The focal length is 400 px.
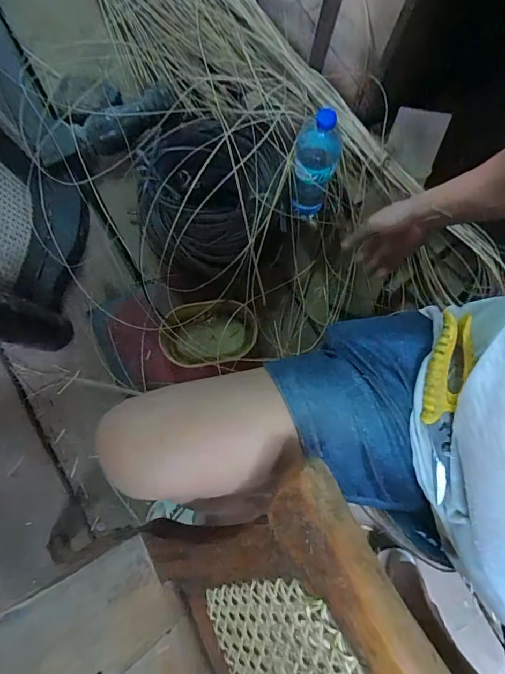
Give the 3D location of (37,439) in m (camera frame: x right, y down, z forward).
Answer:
(-0.431, 0.205, 0.810)

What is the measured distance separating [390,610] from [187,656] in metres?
0.306

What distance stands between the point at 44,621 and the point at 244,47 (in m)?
1.006

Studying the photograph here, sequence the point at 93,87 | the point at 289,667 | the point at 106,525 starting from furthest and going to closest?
the point at 93,87
the point at 106,525
the point at 289,667

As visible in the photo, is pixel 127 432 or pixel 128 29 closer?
pixel 127 432

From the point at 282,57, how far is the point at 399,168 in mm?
356

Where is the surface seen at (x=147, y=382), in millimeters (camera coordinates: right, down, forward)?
(-212, 91, 812)

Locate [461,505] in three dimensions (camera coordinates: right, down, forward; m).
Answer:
(0.184, 0.148, 0.355)

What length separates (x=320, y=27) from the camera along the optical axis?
0.746 metres

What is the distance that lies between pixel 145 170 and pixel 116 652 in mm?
709

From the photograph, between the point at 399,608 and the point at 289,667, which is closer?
the point at 399,608

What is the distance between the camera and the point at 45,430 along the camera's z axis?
0.813 m

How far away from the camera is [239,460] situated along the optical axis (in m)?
0.342

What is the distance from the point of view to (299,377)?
1.232 ft

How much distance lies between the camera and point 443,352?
14.09 inches

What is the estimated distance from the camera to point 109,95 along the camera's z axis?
2.886 ft

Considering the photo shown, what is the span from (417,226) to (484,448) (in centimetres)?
35.2

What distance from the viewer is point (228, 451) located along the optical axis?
1.109 feet

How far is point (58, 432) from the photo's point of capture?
2.663ft

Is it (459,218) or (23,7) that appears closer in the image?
(459,218)

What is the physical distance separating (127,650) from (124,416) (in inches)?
11.15

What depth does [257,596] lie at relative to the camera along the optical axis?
354 millimetres

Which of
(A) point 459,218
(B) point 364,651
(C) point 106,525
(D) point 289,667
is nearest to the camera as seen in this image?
(B) point 364,651
